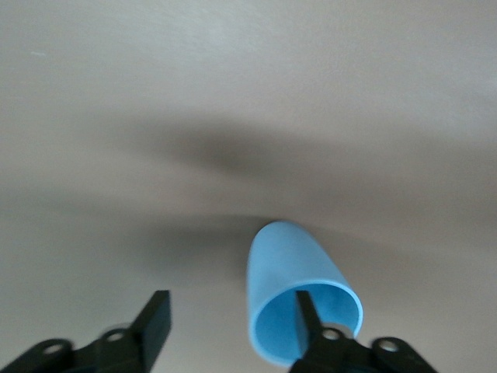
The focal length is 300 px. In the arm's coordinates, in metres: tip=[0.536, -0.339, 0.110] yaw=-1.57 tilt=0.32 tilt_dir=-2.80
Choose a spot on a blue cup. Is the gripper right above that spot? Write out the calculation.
Blue cup: pixel (289, 262)
Going straight down, the gripper lands at: (224, 206)
Offset right in the picture ≈ 0.042 m
Offset up in the picture ≈ -0.008 m
Picture right, in the arm's axes = (cos(yaw), sin(yaw)) = (cos(-1.57), sin(-1.57)) = (0.001, -1.000)
Picture up, in the arm's axes = (-sin(yaw), cos(yaw)) = (1.000, 0.001)
Move = offset right * picture right + offset up * picture up = 0.042 * (0.001, -1.000) + (-0.008) * (1.000, 0.001) = (-0.008, -0.042) m
New position = tip + move = (0.536, -0.339) + (-0.008, -0.042) = (0.528, -0.381) m
Length of the move = sqrt((-0.008)^2 + (-0.042)^2) = 0.043 m
Lined up (within 0.02 m)? 0.043 >= 0.02, so no
